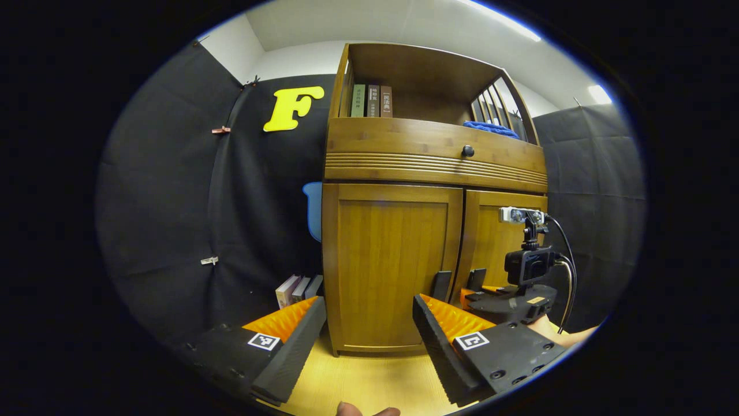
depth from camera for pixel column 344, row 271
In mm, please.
363 millimetres
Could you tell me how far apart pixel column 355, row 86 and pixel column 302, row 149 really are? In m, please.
0.391 metres
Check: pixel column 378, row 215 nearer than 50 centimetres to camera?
yes
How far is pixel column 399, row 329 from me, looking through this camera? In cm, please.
37.9 centimetres
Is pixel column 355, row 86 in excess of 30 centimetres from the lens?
yes
